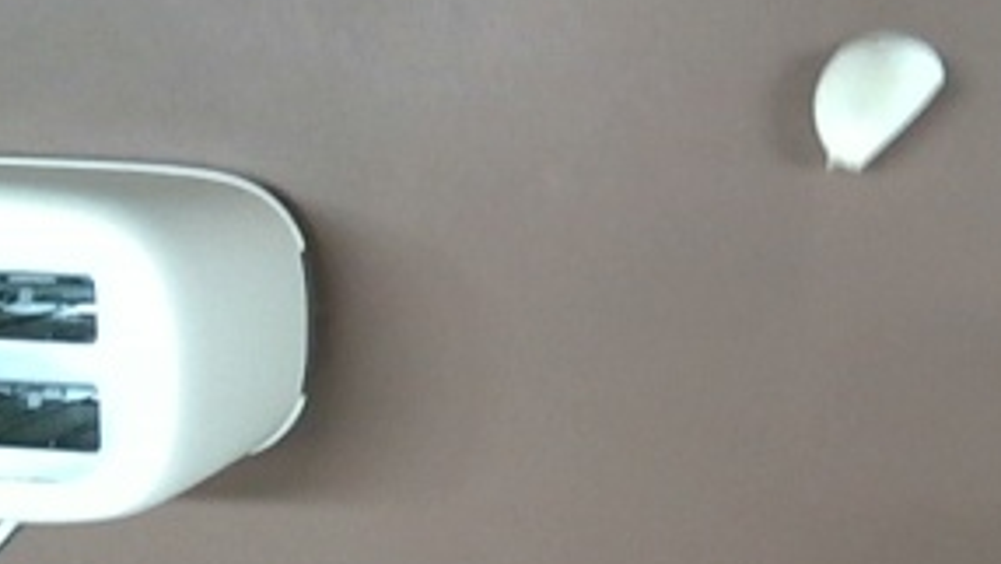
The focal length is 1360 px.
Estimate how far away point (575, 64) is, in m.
0.625
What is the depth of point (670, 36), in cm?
62.1
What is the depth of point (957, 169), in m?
0.625
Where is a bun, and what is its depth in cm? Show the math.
Position in the image: (880, 103)
Endpoints: (819, 143), (923, 39)
Size in pixels = √((923 - 819)² + (143 - 39)²) = 147 px
Actual size ≈ 6.5 cm
Distance from the camera = focal length × actual size / size in pixels = 1360 × 6.5 / 147 = 60.1 cm
